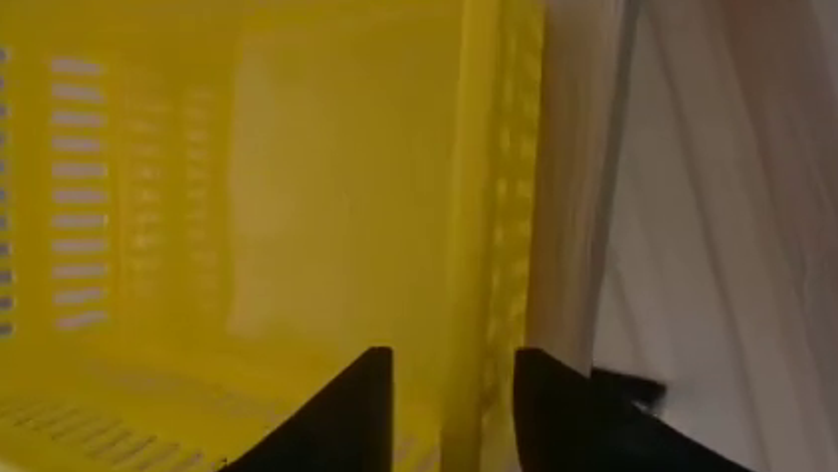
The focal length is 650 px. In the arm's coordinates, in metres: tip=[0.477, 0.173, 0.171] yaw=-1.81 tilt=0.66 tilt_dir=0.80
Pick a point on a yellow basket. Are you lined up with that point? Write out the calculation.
Yellow basket: pixel (206, 96)
Where the gripper would land if lowered vertically: (674, 305)
Error right in the picture ≈ -0.126 m
Error up in the picture ≈ 0.074 m
Picture right, in the arm's axes = (cos(yaw), sin(yaw)) = (cos(-1.81), sin(-1.81)) = (-0.237, -0.972)
Picture up, in the arm's axes = (-sin(yaw), cos(yaw)) = (0.972, -0.237)
Move = error right × picture right + error up × picture up = -0.126 × (-0.237, -0.972) + 0.074 × (0.972, -0.237) = (0.102, 0.105) m
Goal = tip + move = (0.477, 0.173) + (0.102, 0.105) = (0.579, 0.278) m
Length of the move = √(0.102² + 0.105²) = 0.146 m
Lined up (within 0.02 m)? 0.146 ≥ 0.02, so no
